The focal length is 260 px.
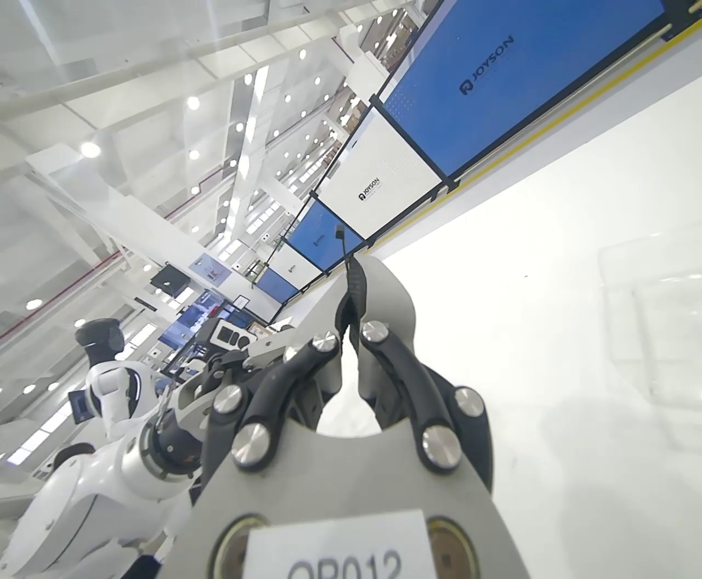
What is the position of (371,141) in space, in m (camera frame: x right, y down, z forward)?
(0.153, -1.295, 2.374)

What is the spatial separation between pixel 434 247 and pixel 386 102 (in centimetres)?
213.3

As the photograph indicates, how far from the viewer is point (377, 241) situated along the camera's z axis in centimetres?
315.2

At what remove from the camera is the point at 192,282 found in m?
4.435

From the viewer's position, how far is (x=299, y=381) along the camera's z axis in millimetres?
74

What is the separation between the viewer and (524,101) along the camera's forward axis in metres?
1.711

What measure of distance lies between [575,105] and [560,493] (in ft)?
7.252

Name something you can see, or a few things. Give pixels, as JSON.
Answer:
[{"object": "faint clear tray", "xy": [651, 319]}]

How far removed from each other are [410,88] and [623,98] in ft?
4.240

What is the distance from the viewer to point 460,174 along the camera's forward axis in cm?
223.3

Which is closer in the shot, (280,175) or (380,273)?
(380,273)

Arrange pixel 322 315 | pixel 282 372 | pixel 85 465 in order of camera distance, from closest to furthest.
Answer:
pixel 282 372 → pixel 322 315 → pixel 85 465

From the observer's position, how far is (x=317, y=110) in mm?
6354

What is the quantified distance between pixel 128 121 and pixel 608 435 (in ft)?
17.683

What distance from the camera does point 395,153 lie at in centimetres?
235.1

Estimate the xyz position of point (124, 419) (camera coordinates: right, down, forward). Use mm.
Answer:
(-1159, 720, 1207)

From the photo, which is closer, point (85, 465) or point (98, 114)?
point (85, 465)

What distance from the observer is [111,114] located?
3401 millimetres
